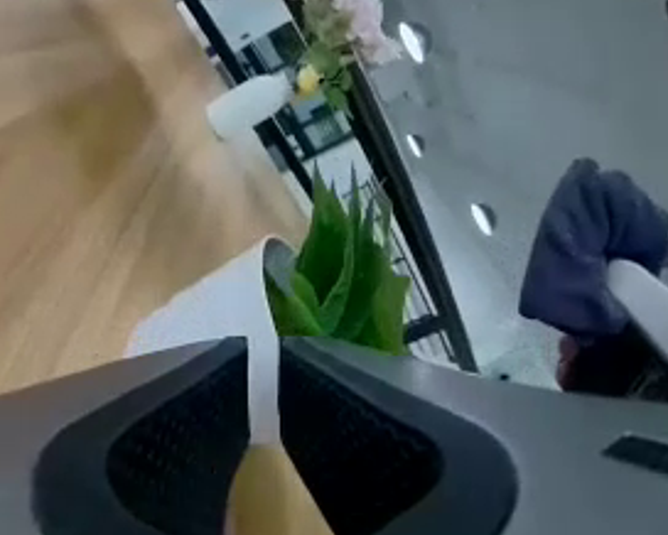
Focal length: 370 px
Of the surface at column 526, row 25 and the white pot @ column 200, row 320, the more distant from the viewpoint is the surface at column 526, row 25.
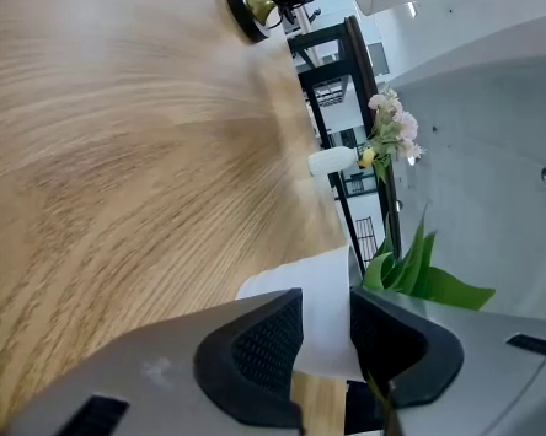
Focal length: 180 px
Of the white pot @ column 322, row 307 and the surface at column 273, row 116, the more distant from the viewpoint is the surface at column 273, row 116.
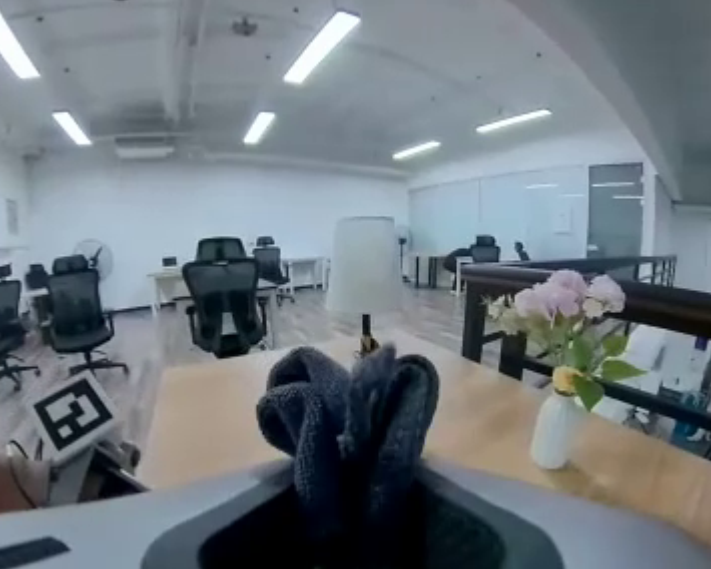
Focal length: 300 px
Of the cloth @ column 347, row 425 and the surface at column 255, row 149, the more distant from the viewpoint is the surface at column 255, row 149.
